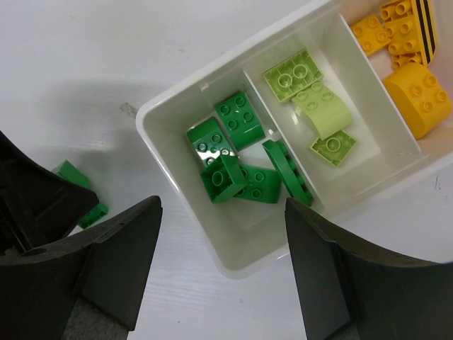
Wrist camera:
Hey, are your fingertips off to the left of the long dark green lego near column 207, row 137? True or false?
false

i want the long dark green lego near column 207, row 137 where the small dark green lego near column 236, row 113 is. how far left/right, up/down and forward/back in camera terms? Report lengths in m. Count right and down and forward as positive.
(0.028, -0.022, -0.003)

